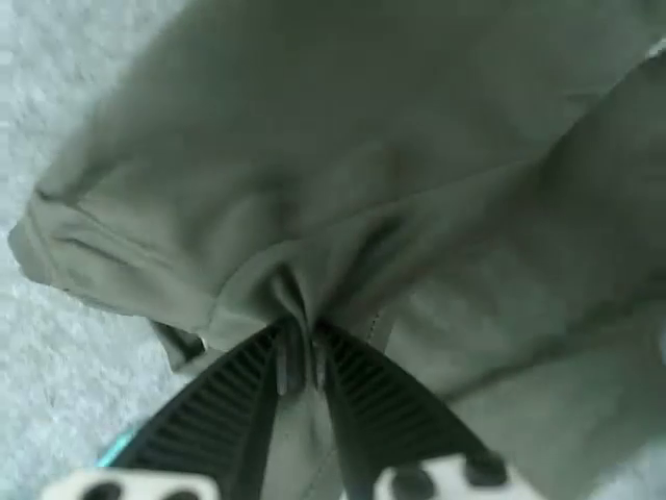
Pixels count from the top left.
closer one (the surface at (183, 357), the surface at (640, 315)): The surface at (640, 315)
